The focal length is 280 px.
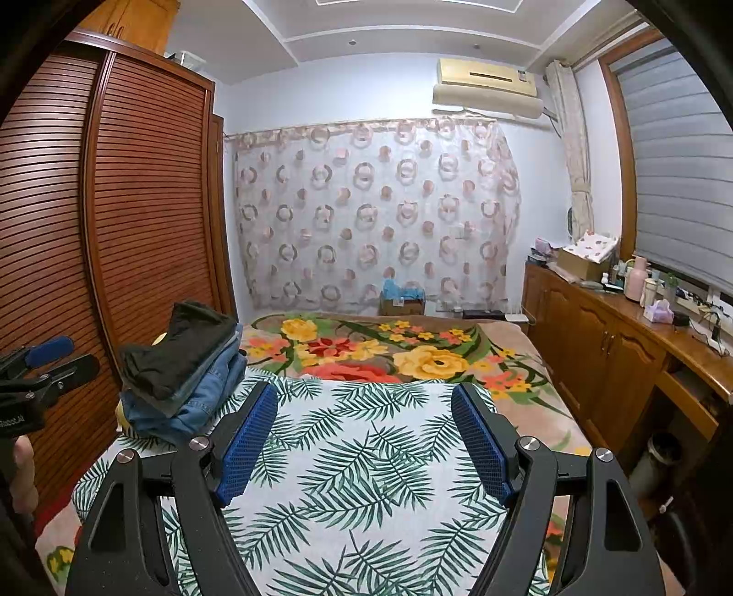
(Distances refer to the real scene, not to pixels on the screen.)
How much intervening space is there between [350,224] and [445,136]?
1.012 metres

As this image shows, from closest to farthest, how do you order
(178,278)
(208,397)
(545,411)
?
1. (208,397)
2. (545,411)
3. (178,278)

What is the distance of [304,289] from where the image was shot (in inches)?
91.43

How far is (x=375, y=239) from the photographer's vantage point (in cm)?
212.6

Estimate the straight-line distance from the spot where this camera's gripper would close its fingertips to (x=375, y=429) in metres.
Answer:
0.344

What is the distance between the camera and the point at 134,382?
0.348 m

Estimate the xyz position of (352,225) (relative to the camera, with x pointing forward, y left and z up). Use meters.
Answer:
(2.110, 0.068, 0.680)

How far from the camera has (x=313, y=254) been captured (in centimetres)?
221.5

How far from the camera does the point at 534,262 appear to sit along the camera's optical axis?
189.8 centimetres

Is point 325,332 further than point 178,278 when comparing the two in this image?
Yes

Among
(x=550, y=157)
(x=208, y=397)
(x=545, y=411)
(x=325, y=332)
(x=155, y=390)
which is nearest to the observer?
(x=155, y=390)

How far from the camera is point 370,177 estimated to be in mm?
1972

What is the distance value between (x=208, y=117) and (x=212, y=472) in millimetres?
1603

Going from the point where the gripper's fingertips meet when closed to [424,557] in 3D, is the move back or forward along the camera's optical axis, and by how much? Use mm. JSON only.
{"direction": "forward", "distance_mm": 98}

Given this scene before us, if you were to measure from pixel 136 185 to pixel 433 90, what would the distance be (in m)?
1.942

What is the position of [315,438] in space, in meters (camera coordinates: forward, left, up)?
(0.424, 0.073, -0.193)

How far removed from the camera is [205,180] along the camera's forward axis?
1.146 meters

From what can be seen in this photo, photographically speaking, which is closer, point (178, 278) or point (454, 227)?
point (178, 278)

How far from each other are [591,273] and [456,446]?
1.601 metres

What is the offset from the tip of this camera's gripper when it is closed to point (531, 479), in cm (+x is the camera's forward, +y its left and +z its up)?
(-6.7, -4.7, -1.0)

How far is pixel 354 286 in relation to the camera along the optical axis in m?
2.266

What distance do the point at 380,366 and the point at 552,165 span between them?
6.858ft

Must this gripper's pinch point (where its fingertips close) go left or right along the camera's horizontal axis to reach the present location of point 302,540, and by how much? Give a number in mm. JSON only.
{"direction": "left", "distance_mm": 69}

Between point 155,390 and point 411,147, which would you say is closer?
point 155,390

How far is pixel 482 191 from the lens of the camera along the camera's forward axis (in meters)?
1.878

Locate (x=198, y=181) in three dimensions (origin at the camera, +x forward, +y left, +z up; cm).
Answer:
(110.8, 77.6, 63.9)

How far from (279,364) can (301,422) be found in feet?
2.300
